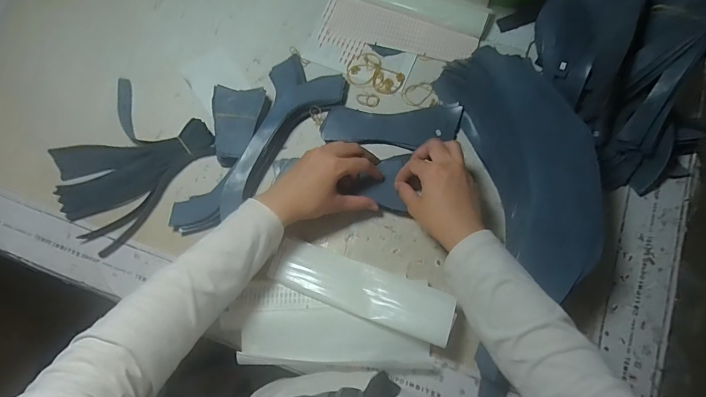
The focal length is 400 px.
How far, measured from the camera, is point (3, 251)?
49.1 centimetres

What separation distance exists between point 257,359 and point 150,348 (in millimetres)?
127

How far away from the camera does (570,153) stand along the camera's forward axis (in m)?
0.406

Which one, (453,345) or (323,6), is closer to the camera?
(453,345)

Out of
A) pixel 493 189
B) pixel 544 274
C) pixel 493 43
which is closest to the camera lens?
pixel 544 274

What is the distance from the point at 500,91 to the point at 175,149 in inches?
15.52

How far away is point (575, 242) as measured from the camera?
390 mm

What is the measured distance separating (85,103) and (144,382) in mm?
379

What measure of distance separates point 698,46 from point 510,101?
0.198 metres

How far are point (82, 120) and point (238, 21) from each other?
243 millimetres

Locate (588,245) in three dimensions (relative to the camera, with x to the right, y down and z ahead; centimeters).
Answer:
(22.6, 4.5, 38.8)

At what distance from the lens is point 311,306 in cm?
44.0

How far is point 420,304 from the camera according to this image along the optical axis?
424 millimetres

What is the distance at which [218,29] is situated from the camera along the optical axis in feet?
1.864

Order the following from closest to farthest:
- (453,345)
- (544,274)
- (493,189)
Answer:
1. (544,274)
2. (453,345)
3. (493,189)

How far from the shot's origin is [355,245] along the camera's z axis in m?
0.485

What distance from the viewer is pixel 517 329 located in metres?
0.334

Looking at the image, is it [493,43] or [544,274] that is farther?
[493,43]

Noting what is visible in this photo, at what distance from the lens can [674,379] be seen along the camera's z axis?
38.00 inches

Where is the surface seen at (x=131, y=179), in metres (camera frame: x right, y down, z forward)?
(-0.270, -0.023, 0.493)

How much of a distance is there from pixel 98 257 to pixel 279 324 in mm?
240

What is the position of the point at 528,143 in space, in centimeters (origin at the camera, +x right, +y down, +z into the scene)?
(18.6, -5.8, 42.7)

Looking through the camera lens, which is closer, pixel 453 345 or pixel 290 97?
pixel 453 345
